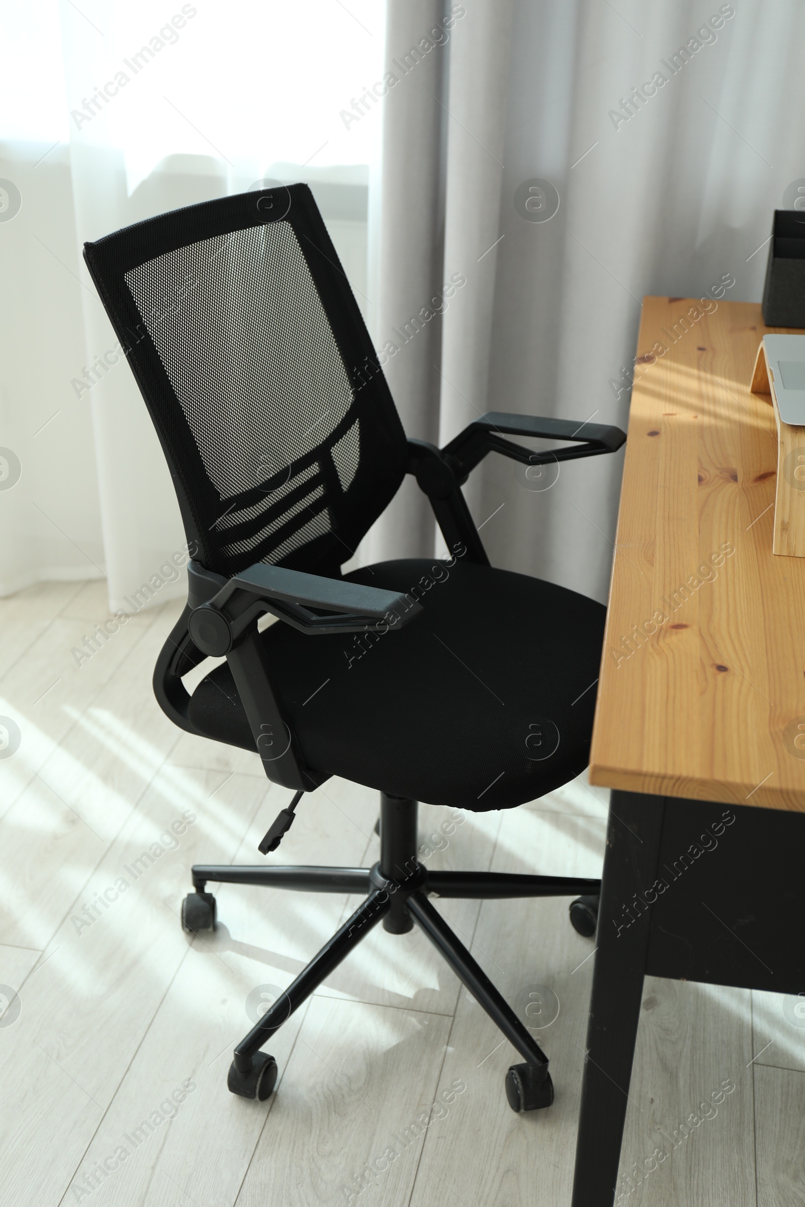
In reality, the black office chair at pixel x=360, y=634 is 0.59 m wide.
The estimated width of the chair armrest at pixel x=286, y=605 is 0.06 m.
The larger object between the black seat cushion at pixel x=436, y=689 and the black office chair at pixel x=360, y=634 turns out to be the black office chair.
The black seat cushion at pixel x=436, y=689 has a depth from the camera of 1.72 m.
